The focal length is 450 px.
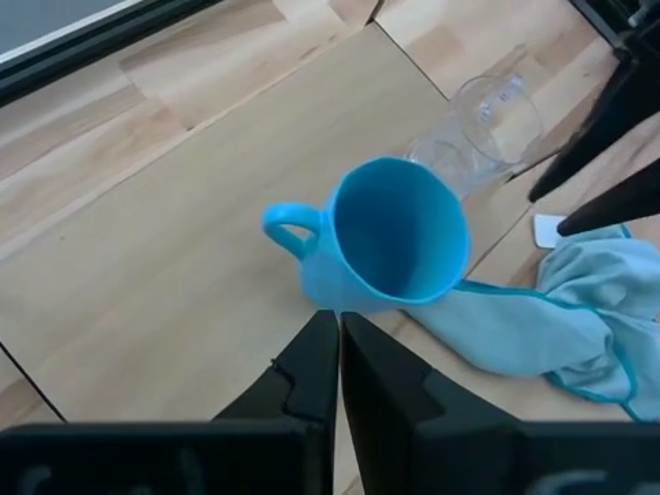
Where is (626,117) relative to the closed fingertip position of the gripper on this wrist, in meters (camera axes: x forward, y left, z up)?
(0.084, -0.121, 0.074)

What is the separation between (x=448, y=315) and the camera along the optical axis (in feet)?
1.311

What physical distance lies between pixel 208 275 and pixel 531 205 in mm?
352

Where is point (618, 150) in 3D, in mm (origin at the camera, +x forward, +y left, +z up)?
(557, -344, 116)

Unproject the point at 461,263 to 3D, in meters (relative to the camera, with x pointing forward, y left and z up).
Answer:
(0.260, -0.074, -0.009)

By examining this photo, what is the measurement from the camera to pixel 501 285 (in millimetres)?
442

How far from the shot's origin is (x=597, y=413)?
0.435 m

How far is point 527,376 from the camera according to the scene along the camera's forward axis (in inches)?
15.76

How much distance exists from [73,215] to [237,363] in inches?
5.86

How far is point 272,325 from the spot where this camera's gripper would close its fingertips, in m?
0.209

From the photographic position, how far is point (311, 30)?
0.456 m

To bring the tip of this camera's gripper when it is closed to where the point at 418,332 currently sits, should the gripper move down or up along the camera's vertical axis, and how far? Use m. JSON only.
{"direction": "down", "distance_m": 0.054}

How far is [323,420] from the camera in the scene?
0.058m

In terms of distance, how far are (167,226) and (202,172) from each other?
5.0 cm

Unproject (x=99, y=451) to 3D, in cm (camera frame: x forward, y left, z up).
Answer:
(3.4, 1.8, -1.6)

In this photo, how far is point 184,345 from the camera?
0.942 ft

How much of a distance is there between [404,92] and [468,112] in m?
0.068

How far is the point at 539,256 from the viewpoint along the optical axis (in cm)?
46.9

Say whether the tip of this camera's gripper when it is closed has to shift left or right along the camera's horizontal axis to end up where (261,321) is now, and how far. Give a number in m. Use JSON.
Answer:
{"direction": "left", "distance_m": 0.050}

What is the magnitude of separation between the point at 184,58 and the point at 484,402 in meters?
0.417

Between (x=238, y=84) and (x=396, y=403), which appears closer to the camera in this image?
(x=396, y=403)

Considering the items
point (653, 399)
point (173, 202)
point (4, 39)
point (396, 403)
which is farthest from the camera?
point (653, 399)

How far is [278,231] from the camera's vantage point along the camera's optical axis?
10.48 inches

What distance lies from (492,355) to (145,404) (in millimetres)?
288

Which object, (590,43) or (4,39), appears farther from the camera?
(590,43)

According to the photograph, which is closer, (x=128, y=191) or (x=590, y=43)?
(x=128, y=191)

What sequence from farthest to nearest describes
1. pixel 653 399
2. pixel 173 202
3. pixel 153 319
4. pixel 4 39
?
pixel 653 399 → pixel 4 39 → pixel 173 202 → pixel 153 319
